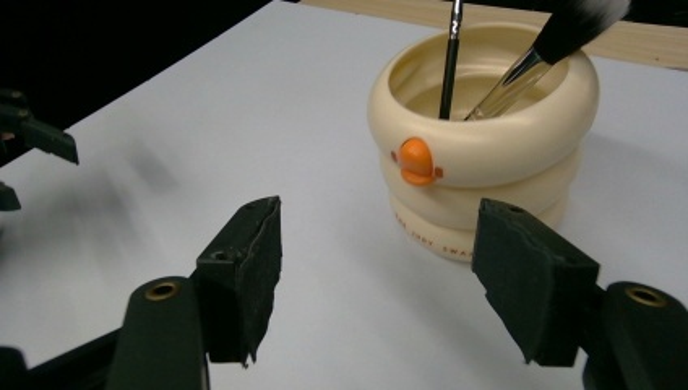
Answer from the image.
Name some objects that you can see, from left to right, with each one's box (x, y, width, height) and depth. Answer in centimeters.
- cream duck cup: [368, 23, 231, 239]; 14.9 cm
- black makeup brush: [440, 0, 22, 120]; 19.6 cm
- black makeup brush: [466, 0, 164, 120]; 13.5 cm

